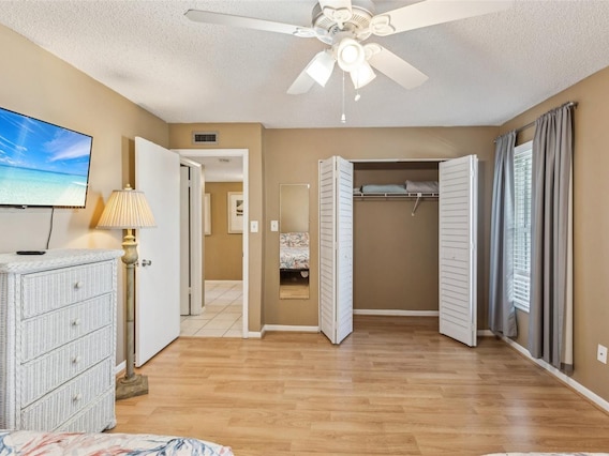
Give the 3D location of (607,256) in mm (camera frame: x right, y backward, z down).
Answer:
(2110, -2339, 197)

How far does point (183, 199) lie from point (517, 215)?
406 cm

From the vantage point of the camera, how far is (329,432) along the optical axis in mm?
2148

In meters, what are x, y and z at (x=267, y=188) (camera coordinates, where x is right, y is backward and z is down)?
(-0.43, -4.09, -0.46)

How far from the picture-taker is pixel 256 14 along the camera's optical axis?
1.81m

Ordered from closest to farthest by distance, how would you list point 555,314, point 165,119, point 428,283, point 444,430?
point 444,430 → point 555,314 → point 165,119 → point 428,283

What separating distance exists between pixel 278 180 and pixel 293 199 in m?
0.29

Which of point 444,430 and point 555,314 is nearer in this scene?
point 444,430

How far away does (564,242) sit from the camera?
261 centimetres

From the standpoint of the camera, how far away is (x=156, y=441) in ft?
3.42

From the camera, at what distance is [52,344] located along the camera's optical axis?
5.75 ft

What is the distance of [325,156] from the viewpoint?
402 cm

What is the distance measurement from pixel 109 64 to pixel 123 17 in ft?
2.34

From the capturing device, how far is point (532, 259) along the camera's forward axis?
116 inches

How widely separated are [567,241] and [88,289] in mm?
3296

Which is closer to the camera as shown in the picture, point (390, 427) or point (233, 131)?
point (390, 427)

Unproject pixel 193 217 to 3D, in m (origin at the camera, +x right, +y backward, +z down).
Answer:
(-1.54, -4.91, -0.14)

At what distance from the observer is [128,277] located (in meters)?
2.74

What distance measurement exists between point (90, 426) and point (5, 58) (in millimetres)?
2129

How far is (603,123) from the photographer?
7.76 feet

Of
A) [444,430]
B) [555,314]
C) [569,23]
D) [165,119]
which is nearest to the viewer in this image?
[569,23]

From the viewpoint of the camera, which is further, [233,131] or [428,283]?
[428,283]

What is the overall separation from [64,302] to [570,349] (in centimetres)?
343
